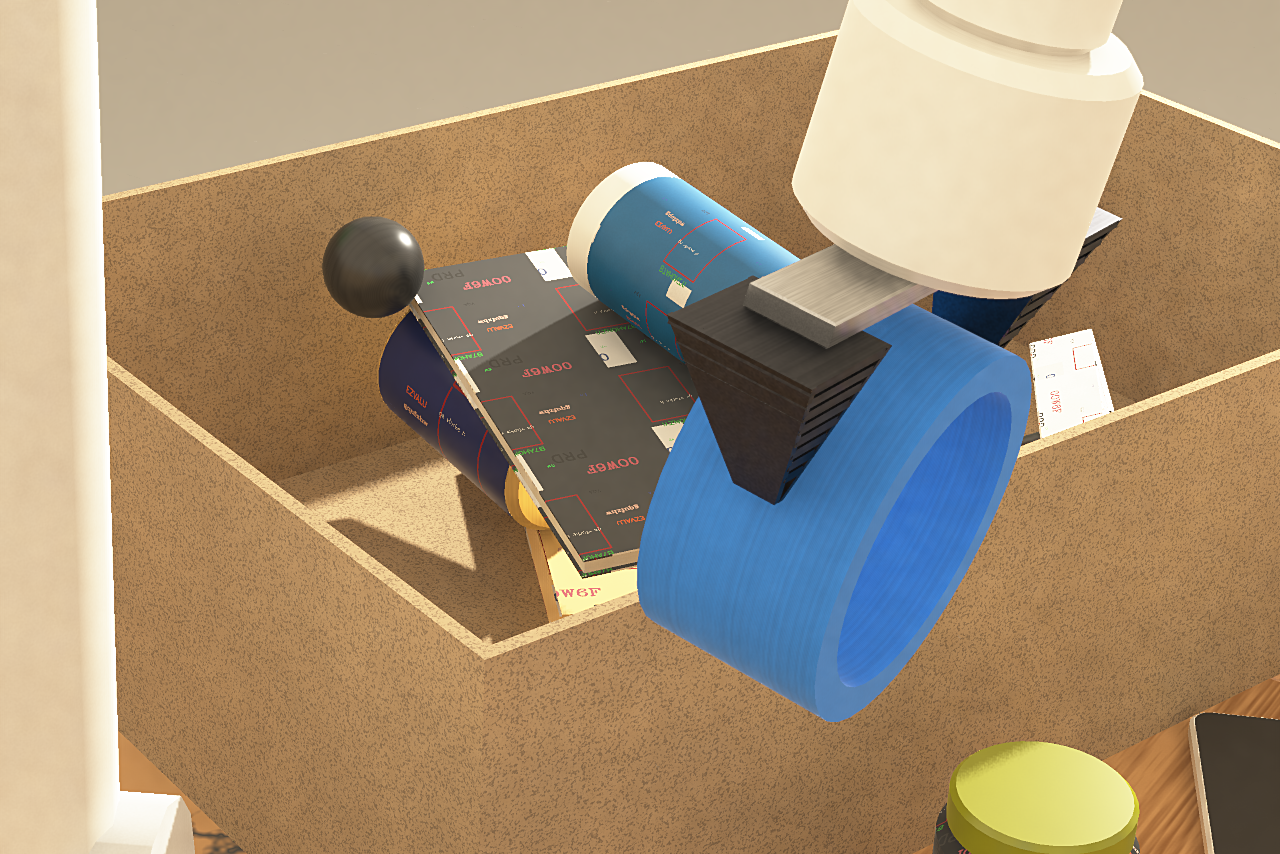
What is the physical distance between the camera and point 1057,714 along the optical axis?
3.432 feet

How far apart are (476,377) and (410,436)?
0.178 meters

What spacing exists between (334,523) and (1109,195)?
1.478 feet

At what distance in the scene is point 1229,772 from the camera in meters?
1.065

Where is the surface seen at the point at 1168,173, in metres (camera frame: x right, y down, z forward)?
(0.273, -0.131, 1.322)

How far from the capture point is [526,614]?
1.157m

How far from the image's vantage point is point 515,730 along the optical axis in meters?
0.839

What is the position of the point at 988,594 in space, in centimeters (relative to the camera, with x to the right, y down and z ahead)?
(13.3, 6.4, 98.1)

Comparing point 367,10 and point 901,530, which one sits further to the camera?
point 367,10

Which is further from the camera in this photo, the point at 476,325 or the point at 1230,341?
the point at 1230,341

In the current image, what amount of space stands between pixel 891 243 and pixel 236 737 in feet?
1.682

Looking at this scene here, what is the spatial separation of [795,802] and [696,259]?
262mm

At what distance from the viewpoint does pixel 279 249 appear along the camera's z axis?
1.199 m

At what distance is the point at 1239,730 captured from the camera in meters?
1.094

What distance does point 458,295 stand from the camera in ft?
3.875

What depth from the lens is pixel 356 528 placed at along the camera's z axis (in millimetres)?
1217

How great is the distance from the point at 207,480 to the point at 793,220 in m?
0.553

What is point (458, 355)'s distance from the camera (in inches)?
44.93

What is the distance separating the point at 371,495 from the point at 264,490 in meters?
0.341

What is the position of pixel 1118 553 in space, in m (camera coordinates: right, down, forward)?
(0.192, 0.051, 1.027)

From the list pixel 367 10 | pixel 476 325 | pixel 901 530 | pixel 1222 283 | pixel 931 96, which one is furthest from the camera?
pixel 367 10

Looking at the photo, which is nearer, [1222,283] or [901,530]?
[901,530]

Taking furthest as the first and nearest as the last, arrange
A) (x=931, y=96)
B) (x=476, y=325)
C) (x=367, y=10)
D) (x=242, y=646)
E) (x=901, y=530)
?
(x=367, y=10) → (x=476, y=325) → (x=242, y=646) → (x=901, y=530) → (x=931, y=96)
